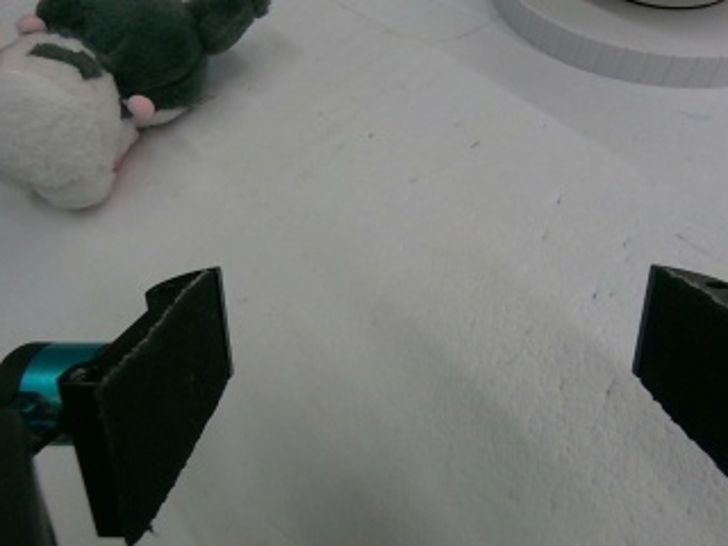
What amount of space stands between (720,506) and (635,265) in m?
0.077

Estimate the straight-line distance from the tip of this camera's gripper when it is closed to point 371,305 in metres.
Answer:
0.053

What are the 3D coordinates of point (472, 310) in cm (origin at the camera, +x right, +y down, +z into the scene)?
(3.5, 1.2, 16.0)

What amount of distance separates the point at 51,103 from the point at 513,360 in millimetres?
168

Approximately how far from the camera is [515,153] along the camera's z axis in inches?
7.90

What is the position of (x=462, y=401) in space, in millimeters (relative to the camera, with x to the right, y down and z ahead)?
(29, 38, 144)

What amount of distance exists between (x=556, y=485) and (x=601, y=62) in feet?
0.622

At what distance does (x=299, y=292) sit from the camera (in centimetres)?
16.8

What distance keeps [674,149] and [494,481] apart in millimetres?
156

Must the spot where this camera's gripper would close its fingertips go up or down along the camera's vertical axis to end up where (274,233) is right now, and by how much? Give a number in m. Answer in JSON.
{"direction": "up", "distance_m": 0.021}

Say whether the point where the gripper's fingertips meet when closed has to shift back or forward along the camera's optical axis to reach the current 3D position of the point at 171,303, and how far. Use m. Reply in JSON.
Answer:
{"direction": "back", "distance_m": 0.030}

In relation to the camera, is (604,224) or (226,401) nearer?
(226,401)

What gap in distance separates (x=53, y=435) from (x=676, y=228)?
19.3 cm

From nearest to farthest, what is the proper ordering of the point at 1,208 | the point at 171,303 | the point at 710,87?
1. the point at 171,303
2. the point at 1,208
3. the point at 710,87

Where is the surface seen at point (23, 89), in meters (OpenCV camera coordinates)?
(-0.108, -0.058, 0.159)

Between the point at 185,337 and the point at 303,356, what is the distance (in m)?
0.073

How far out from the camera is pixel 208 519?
13.0 centimetres

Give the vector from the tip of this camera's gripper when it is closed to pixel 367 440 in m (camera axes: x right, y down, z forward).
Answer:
(-0.011, 0.041, 0.027)

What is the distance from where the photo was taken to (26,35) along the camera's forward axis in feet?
0.571

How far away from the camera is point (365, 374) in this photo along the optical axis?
0.150 m

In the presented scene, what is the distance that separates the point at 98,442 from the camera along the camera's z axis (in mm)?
64

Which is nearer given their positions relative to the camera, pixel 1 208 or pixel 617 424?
pixel 617 424

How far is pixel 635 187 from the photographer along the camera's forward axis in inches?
7.36

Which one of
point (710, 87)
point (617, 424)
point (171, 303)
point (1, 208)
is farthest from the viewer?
point (710, 87)

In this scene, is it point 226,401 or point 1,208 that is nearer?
point 226,401

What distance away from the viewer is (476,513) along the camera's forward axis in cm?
12.7

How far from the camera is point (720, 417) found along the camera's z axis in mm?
78
